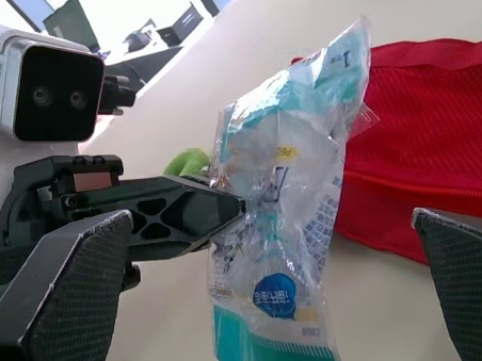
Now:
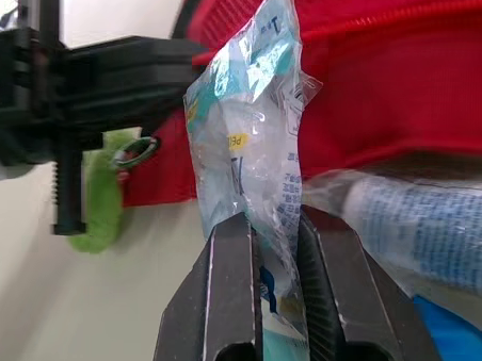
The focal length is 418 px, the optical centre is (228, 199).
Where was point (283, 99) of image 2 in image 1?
moved
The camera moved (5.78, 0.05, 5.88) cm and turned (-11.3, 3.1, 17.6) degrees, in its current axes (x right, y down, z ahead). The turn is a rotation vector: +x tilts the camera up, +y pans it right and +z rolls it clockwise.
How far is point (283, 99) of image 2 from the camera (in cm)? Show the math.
Match in image 1: it moved, so can't triangulate
Depth by eye ≈ 9.4 cm
